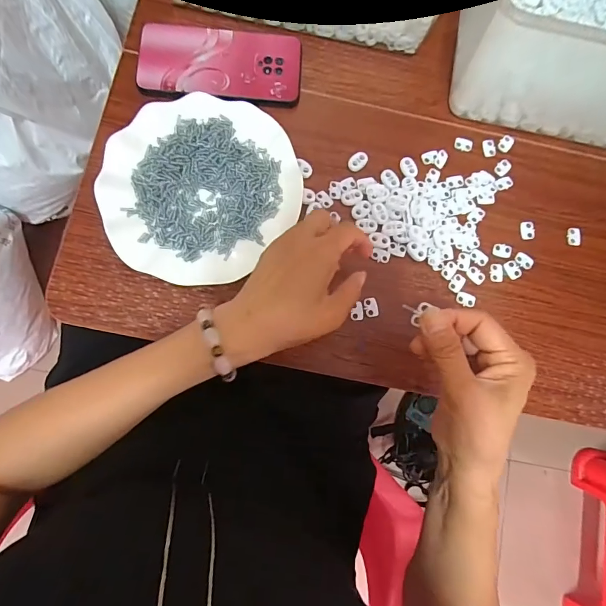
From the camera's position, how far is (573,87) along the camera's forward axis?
425 millimetres

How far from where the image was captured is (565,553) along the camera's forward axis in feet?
2.841

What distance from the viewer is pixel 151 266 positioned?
355mm

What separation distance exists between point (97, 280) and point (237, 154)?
182 mm

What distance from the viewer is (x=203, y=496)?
1.116 feet

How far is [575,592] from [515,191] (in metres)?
0.949

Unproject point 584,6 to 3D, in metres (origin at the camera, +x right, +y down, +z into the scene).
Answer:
(0.308, -0.324, 0.425)

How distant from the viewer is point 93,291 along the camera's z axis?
1.212ft

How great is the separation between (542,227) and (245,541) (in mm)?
426

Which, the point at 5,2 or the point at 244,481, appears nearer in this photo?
the point at 244,481

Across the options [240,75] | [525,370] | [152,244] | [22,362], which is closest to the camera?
[525,370]

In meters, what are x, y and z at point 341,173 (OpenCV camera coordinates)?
(0.040, -0.134, 0.402)

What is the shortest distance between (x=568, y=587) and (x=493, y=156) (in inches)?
38.27

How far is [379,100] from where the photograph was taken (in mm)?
429

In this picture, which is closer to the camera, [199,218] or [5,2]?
[199,218]

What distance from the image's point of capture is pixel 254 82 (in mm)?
403

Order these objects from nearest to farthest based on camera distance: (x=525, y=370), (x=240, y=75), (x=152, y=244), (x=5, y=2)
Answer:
(x=525, y=370) → (x=152, y=244) → (x=240, y=75) → (x=5, y=2)

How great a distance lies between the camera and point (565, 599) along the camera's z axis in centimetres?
84.2

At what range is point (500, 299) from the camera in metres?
0.394

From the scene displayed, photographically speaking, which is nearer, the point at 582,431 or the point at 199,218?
the point at 199,218

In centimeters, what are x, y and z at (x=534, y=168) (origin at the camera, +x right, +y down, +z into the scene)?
(25.0, -14.6, 42.0)

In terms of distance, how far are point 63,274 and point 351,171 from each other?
29.8cm

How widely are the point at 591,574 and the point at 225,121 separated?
44.87 inches
